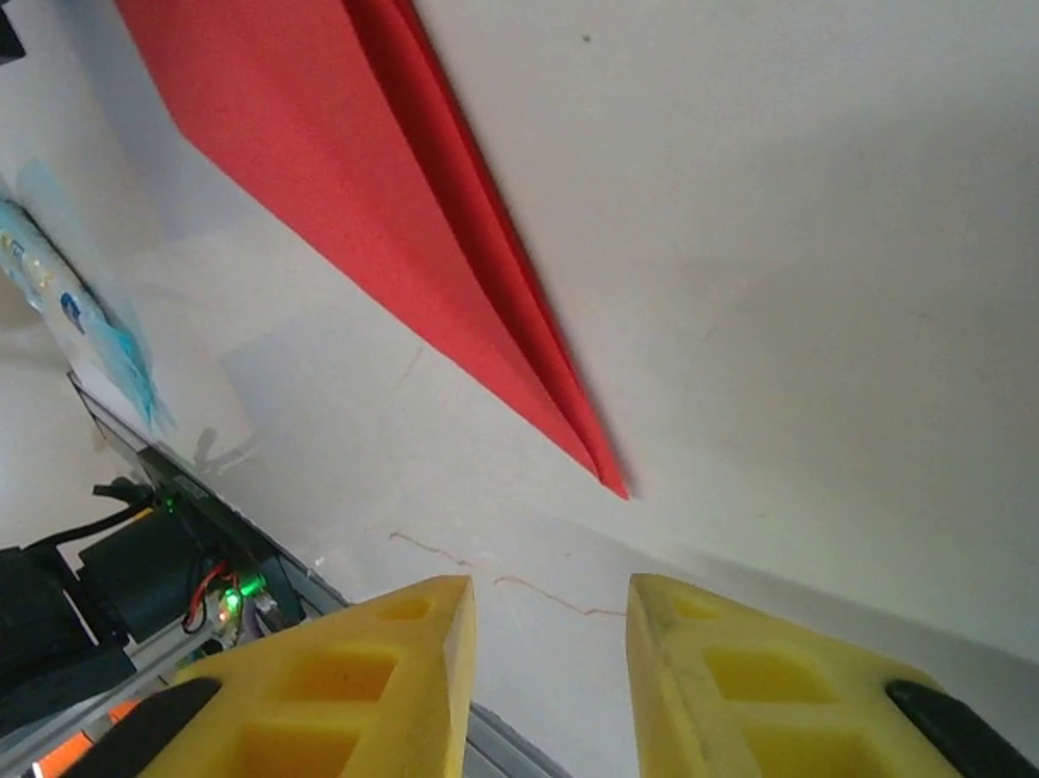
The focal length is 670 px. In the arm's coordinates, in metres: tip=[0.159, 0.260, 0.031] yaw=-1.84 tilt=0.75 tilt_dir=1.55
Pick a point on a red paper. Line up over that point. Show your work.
Red paper: pixel (297, 70)
Where the gripper would land: (645, 519)
Gap right in the picture: about -0.076 m
Gap up in the picture: about 0.056 m
Picture right, in the arm's axes = (cos(yaw), sin(yaw)) = (cos(-1.84), sin(-1.84)) = (-0.266, -0.964)
Picture up, in the arm's axes = (-sin(yaw), cos(yaw)) = (0.964, -0.266)
Move = gap right * picture right + gap up * picture up = -0.076 * (-0.266, -0.964) + 0.056 * (0.964, -0.266) = (0.074, 0.058) m
Goal = tip + move = (0.159, 0.260) + (0.074, 0.058) = (0.233, 0.318) m
Length of the move = sqrt(0.074^2 + 0.058^2) = 0.094 m
Lined up already (within 0.02 m)? 0.094 >= 0.02, so no
